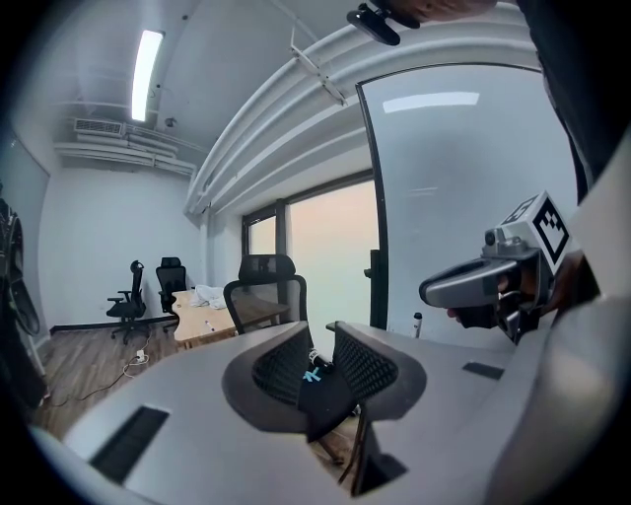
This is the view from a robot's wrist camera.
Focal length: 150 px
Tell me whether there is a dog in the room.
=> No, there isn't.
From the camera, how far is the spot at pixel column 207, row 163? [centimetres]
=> about 101.8 cm
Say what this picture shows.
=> It shows a fisheye view from a gripper of an office room with black mesh chairs, a wooden table and a whiteboard.
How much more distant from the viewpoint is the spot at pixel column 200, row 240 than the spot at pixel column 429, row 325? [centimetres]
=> about 177.4 cm
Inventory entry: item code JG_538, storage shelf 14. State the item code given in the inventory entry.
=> The item code is JG_538.
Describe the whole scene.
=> This is a wide fisheye view of an office-like room with white walls, exposed pipes near the ceiling and a wood-look floor. Black mesh chairs stand around a light wooden table, and a large whiteboard is on the right. A handheld device with a black-and-white marker cube appears at the right, and the pale body of the gripper fills the foreground.
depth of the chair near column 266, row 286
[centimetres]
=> about 83.2 cm
